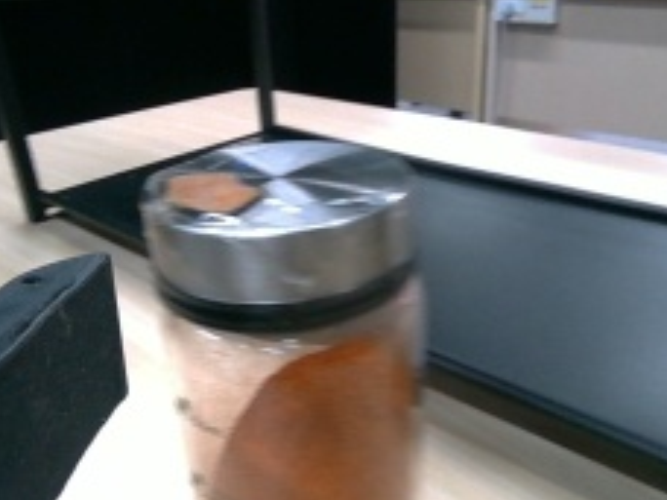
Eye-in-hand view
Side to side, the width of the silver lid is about 2.6cm.
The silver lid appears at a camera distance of 6.0cm.
